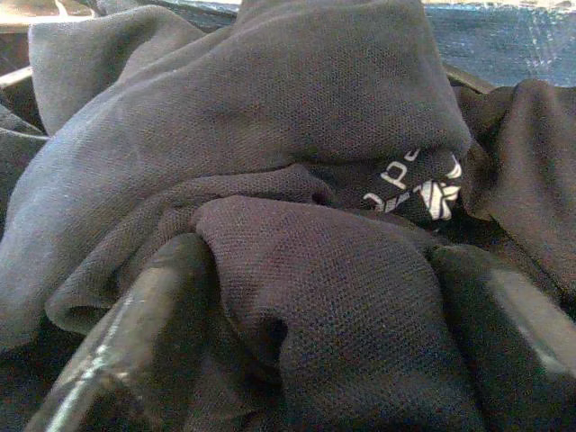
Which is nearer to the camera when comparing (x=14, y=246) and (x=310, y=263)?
(x=310, y=263)

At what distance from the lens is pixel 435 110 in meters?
0.105

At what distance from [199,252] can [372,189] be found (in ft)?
0.178

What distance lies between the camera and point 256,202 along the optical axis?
0.294ft

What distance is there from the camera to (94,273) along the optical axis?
0.314 feet

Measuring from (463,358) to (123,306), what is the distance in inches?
2.66

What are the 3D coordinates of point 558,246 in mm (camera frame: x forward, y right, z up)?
(103, 76, -9)

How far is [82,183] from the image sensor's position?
99mm

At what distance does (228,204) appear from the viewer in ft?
0.300

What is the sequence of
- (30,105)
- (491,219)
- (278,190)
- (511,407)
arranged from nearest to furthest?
(511,407) → (278,190) → (491,219) → (30,105)

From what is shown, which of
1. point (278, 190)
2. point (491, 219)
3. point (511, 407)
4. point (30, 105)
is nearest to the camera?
point (511, 407)

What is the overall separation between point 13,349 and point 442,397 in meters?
0.130

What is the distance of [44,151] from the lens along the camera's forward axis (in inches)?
4.34

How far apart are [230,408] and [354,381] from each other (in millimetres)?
41

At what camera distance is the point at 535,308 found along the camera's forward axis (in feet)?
0.208

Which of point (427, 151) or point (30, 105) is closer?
point (427, 151)

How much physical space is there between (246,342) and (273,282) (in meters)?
0.018

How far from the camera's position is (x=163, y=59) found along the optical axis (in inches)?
4.62

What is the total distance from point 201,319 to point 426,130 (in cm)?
7.8

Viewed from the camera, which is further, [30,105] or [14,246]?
[30,105]

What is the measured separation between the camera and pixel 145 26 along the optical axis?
0.463 feet

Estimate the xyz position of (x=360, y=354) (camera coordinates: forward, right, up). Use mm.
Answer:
(66, 12, -25)

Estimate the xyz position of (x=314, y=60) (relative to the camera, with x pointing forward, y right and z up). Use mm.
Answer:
(97, 6, 41)
